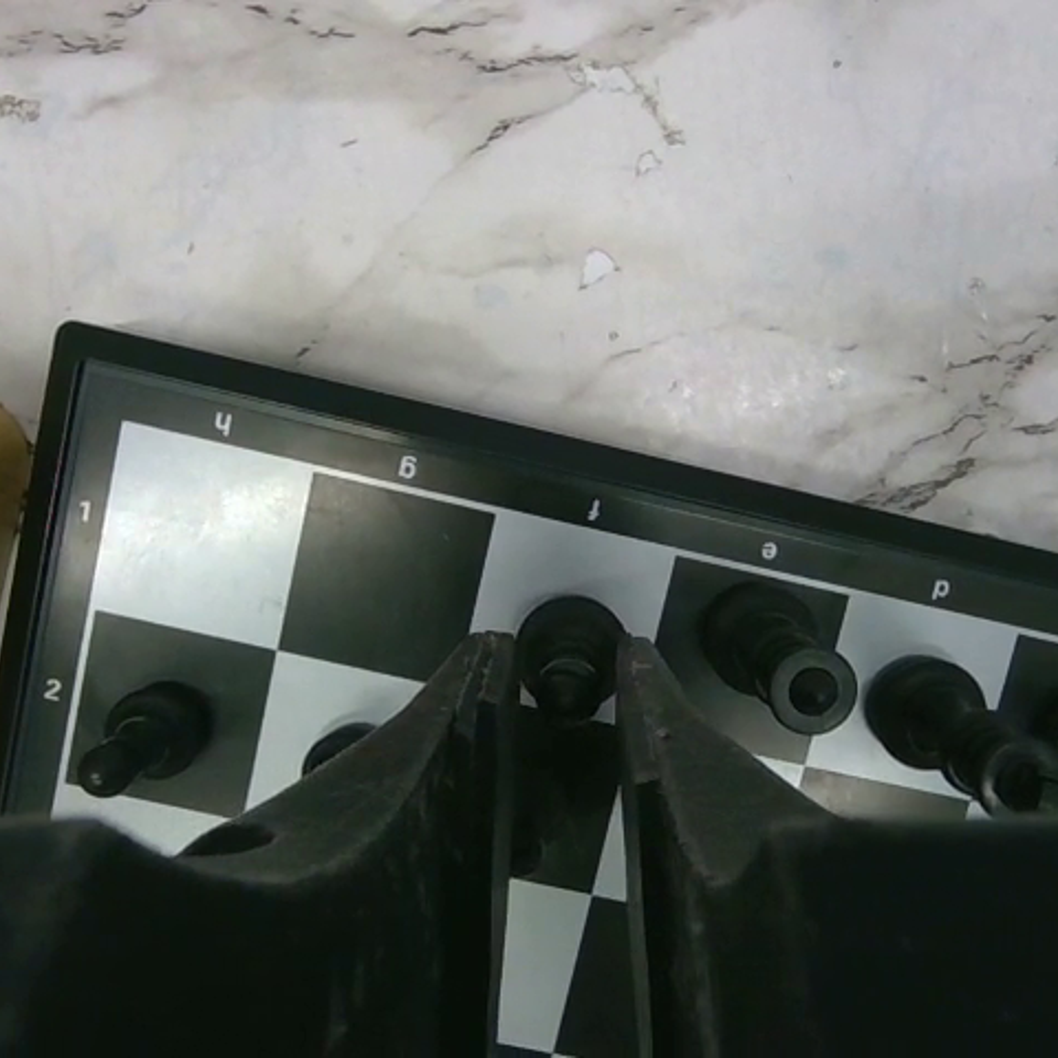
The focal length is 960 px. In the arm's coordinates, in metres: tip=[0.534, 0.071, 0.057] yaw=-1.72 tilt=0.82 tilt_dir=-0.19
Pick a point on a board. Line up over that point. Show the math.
Board: pixel (292, 527)
Going straight down, the gripper lands at: (564, 655)
Gap right in the image ≈ -0.046 m
Gap up in the image ≈ 0.020 m
Image right, in the arm's axes = (cos(yaw), sin(yaw)) = (cos(-1.72), sin(-1.72)) = (-0.149, -0.989)
Image up, in the arm's axes = (-sin(yaw), cos(yaw)) = (0.989, -0.149)
Move = gap right * image right + gap up * image up = -0.046 * (-0.149, -0.989) + 0.020 * (0.989, -0.149) = (0.027, 0.043) m
New position = tip + move = (0.534, 0.071) + (0.027, 0.043) = (0.561, 0.114) m
Length of the move = sqrt(0.027^2 + 0.043^2) = 0.051 m
Lined up before the move (within 0.02 m)? 0.051 >= 0.02, so no
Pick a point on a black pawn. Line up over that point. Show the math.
Black pawn: pixel (155, 737)
Going straight down, the gripper lands at: (564, 655)
Gap right in the image ≈ -0.067 m
Gap up in the image ≈ -0.013 m
Image right, in the arm's axes = (cos(yaw), sin(yaw)) = (cos(-1.72), sin(-1.72)) = (-0.149, -0.989)
Image up, in the arm's axes = (-sin(yaw), cos(yaw)) = (0.989, -0.149)
Move = gap right * image right + gap up * image up = -0.067 * (-0.149, -0.989) + (-0.013) * (0.989, -0.149) = (-0.003, 0.068) m
New position = tip + move = (0.534, 0.071) + (-0.003, 0.068) = (0.531, 0.139) m
Length of the move = sqrt((-0.003)^2 + 0.068^2) = 0.068 m
Lined up before the move (within 0.02 m)? 0.068 >= 0.02, so no
